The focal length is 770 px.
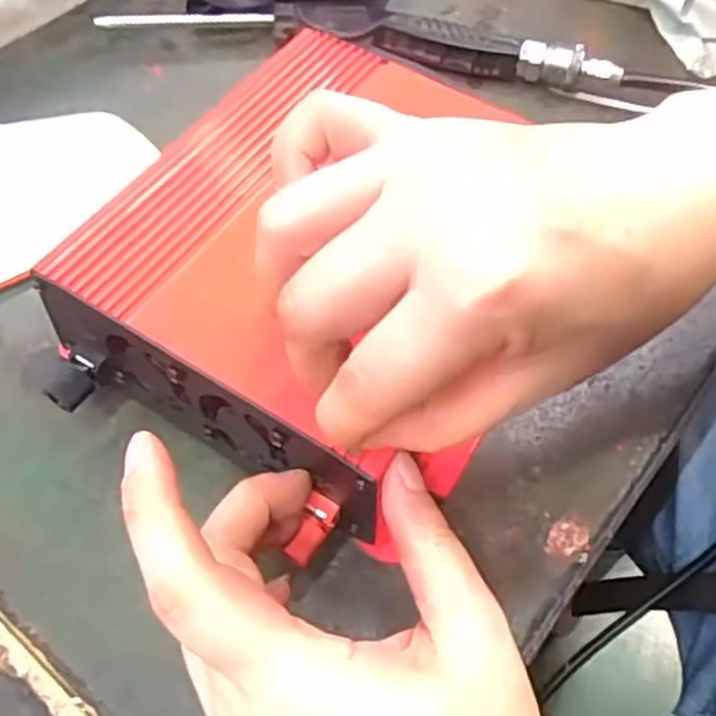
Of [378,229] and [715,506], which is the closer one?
[378,229]

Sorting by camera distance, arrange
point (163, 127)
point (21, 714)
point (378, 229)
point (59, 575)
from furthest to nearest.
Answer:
1. point (163, 127)
2. point (59, 575)
3. point (21, 714)
4. point (378, 229)

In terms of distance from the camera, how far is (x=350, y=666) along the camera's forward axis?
0.191 metres

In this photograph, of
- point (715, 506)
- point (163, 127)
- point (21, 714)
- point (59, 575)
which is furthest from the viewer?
point (715, 506)

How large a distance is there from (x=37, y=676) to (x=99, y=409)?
100mm

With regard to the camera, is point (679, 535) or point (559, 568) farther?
point (679, 535)

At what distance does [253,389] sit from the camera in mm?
238

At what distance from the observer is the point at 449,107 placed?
0.319 meters

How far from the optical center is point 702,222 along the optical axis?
19.2 cm

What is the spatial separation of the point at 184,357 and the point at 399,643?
109 mm

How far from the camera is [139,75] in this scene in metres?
0.414

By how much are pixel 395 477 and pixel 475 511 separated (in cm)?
6.9

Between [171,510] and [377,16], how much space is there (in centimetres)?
33.3

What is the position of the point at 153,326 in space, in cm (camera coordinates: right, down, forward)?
(-6.7, -1.0, 25.1)

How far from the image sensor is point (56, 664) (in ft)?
0.844

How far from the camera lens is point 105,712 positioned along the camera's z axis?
9.86 inches

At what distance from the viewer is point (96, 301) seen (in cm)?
25.5

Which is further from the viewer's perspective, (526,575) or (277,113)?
(277,113)

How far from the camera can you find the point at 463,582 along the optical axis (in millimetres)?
218

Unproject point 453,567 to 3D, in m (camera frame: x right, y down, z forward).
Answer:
(0.027, 0.060, 0.220)

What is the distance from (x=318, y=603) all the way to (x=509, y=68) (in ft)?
0.980

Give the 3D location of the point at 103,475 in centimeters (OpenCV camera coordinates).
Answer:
(-9.8, 4.5, 29.4)

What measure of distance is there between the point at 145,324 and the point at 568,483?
6.76 inches
